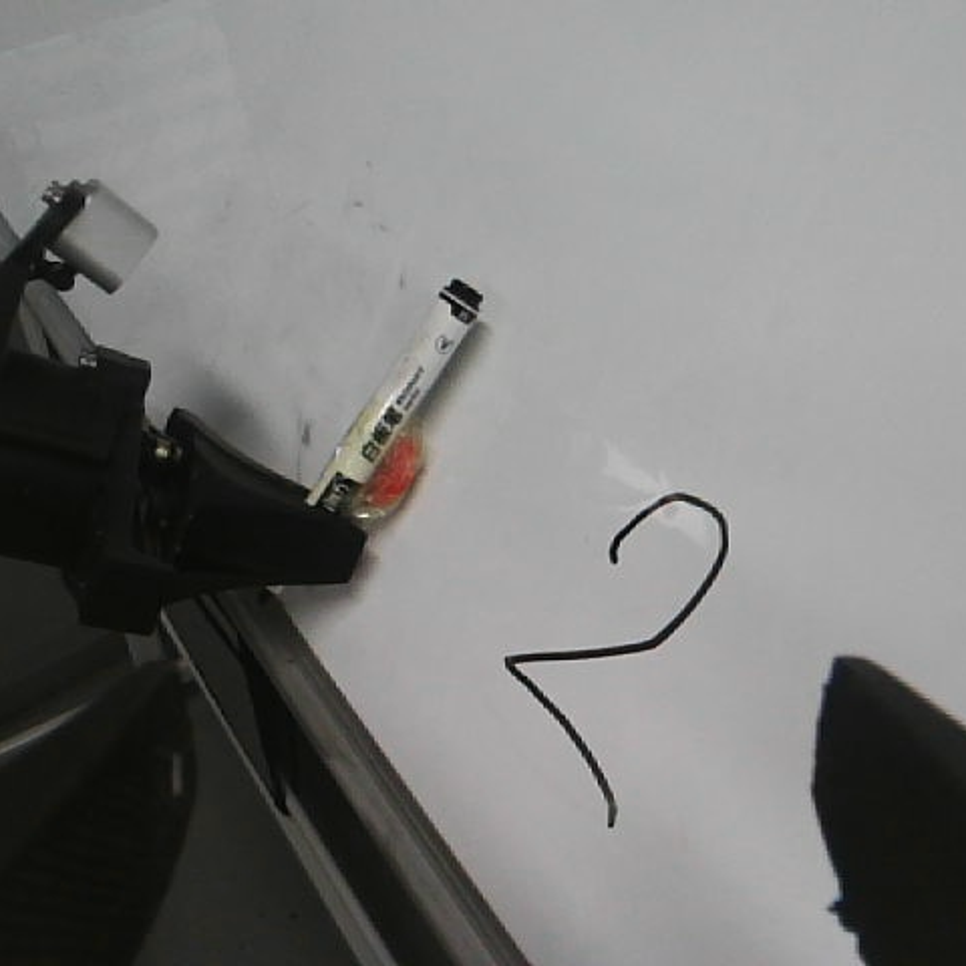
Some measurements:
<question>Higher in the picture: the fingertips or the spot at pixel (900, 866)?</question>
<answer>the fingertips</answer>
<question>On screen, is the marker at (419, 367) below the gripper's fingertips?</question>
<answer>no</answer>
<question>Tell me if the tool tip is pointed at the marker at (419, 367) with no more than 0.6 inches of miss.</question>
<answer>no</answer>
